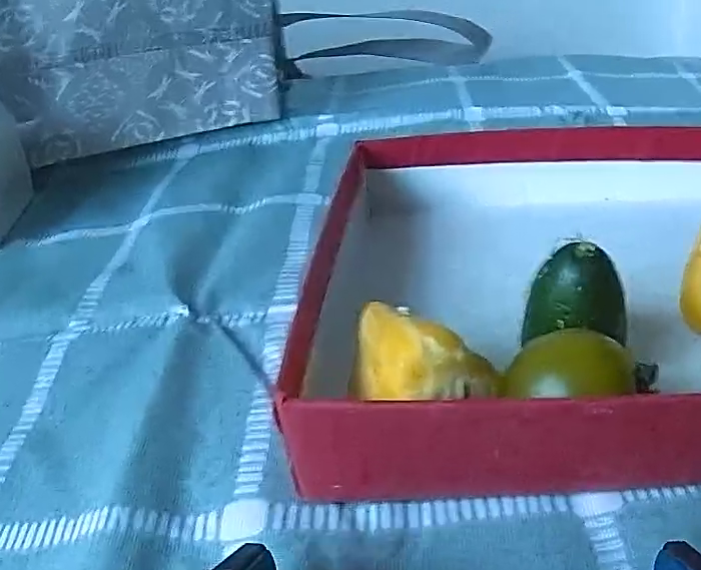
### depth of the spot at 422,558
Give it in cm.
16.8 cm

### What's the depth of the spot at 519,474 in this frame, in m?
0.174 m

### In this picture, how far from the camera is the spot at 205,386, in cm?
24.0 cm

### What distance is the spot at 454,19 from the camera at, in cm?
57.5 cm

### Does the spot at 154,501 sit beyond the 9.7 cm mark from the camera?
Yes

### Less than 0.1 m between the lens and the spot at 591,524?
No

